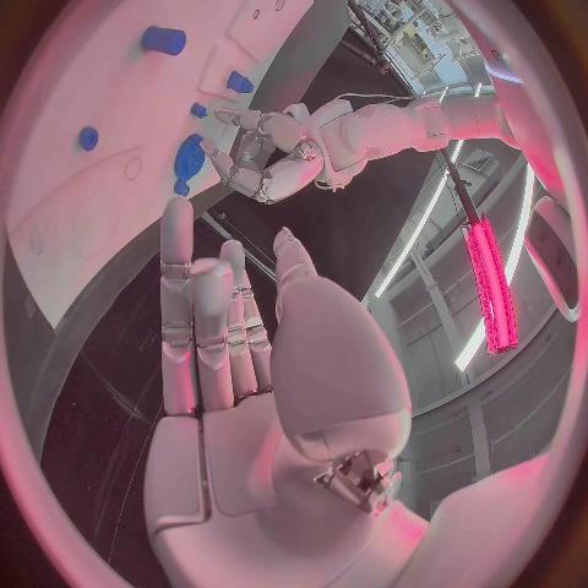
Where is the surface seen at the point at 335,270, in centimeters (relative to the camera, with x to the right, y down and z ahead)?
(34.9, -13.8, 120.7)

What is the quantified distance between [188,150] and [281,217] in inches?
33.88

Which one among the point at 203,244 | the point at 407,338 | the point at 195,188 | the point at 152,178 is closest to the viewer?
the point at 152,178

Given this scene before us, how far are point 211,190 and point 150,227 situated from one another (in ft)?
0.668

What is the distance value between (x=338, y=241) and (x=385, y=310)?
6.374 ft

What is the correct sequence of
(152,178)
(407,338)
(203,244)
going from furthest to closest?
1. (407,338)
2. (203,244)
3. (152,178)

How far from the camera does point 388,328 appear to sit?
228.0 centimetres

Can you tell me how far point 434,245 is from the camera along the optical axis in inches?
86.85

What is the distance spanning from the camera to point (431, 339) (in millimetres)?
1802

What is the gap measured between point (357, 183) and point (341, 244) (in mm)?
355

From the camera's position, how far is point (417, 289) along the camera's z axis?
2.261 meters

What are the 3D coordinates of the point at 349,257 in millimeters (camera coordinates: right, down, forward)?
(450, -207, 1157)

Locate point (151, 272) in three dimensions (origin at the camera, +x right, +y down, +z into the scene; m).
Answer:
(-0.674, -0.081, 0.646)

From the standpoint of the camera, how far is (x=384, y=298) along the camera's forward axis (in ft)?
8.747

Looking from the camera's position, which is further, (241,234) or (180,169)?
(241,234)

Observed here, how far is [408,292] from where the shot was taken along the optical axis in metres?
2.430

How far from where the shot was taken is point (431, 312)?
191.1cm

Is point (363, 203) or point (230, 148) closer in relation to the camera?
point (230, 148)

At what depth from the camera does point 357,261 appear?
1.169 metres

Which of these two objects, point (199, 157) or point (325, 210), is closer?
point (199, 157)

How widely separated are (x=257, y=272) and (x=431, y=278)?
225.6cm

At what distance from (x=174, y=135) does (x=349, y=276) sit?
1249 millimetres

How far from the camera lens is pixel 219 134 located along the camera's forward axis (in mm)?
238
